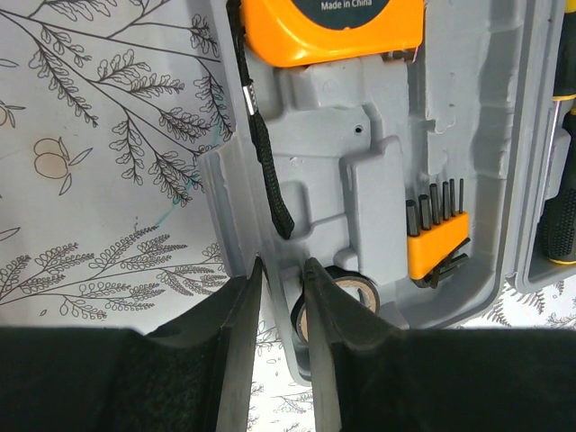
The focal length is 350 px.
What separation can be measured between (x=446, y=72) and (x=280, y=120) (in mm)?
66

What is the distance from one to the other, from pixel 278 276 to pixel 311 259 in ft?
0.05

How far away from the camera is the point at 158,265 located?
14.0 centimetres

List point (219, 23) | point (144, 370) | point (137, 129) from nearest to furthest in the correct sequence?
1. point (144, 370)
2. point (219, 23)
3. point (137, 129)

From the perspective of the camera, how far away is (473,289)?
18.3cm

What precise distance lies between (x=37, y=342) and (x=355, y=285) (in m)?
0.13

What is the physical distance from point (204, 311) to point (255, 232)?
4.6 centimetres

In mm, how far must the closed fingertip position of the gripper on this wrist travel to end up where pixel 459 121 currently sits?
100

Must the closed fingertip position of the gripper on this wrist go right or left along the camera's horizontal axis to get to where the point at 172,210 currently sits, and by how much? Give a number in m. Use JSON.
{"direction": "left", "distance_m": 0.041}

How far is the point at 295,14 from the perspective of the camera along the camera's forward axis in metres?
0.10

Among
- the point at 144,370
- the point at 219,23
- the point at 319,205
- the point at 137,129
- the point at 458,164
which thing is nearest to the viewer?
the point at 144,370

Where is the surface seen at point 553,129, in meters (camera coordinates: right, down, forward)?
(0.118, -0.041, 0.155)

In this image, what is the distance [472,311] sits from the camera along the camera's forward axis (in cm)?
18.2

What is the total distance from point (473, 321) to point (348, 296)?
0.17 meters

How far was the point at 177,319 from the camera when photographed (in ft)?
0.27

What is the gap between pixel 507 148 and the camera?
0.497 feet

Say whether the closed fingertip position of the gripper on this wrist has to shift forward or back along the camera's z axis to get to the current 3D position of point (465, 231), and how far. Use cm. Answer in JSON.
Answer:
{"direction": "forward", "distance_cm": 2.5}

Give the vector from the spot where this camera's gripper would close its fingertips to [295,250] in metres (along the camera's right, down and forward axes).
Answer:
(0.006, -0.007, -0.008)

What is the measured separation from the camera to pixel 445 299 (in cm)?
18.5

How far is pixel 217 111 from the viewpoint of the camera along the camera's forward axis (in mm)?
126

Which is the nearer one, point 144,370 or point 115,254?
point 144,370

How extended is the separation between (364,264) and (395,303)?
0.144 ft

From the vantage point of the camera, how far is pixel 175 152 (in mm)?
126

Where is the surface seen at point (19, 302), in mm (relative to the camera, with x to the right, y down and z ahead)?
(-99, 30, 127)

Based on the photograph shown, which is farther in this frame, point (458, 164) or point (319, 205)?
point (458, 164)

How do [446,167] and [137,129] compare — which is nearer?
[137,129]

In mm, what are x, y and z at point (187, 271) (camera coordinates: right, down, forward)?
(-42, 21, 145)
